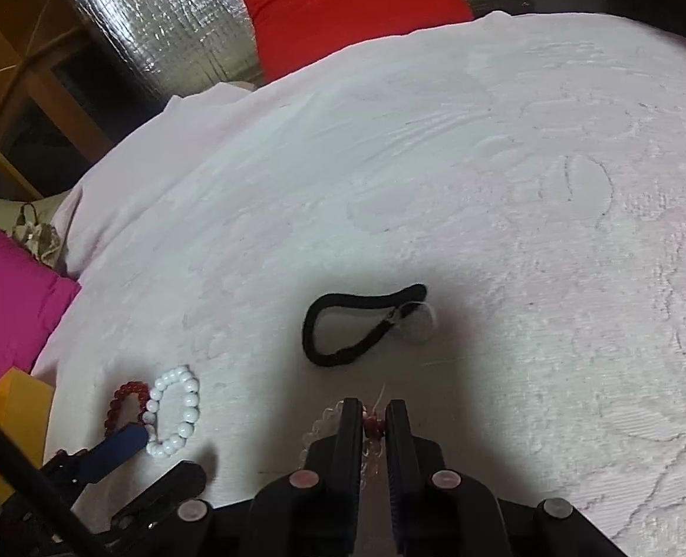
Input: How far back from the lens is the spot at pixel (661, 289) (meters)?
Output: 0.118 meters
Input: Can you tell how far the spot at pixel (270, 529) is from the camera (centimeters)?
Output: 6.2 centimeters
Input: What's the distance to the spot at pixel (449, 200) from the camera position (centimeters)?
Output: 20.1 centimeters
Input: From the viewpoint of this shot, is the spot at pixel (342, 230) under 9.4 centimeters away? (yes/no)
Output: No
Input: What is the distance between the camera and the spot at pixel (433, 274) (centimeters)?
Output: 17.6 centimeters
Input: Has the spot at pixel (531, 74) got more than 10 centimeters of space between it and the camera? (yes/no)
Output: Yes
